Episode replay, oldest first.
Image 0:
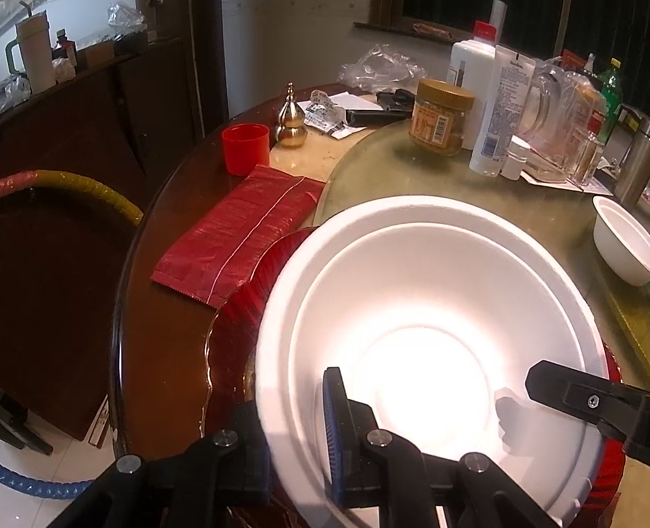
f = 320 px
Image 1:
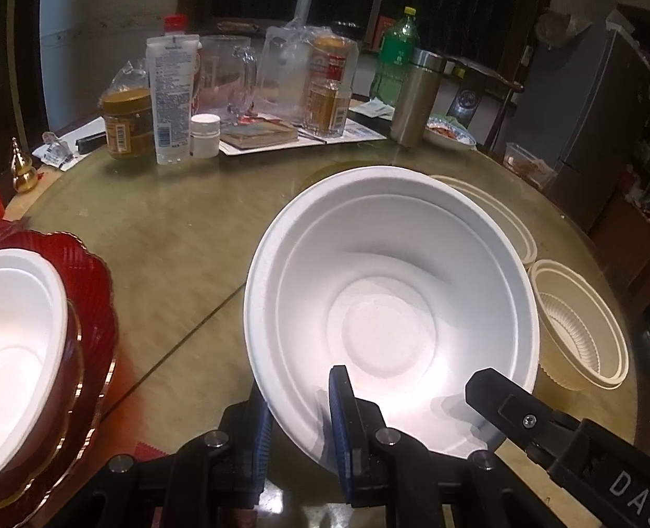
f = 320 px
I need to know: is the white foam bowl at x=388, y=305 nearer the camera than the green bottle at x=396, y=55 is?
Yes.
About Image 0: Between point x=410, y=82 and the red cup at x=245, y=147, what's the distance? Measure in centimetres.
44.6 cm.
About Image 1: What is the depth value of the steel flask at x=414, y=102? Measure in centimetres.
49.5 cm.
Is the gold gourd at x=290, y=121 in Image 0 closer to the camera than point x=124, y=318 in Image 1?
No.
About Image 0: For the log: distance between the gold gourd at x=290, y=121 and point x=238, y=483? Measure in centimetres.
38.5 cm.
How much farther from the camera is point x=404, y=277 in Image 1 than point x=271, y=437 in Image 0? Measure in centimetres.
9.0 cm.
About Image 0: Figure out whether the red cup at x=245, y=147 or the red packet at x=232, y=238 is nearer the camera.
The red packet.
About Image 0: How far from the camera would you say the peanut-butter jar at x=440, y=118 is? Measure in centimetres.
32.0 cm.
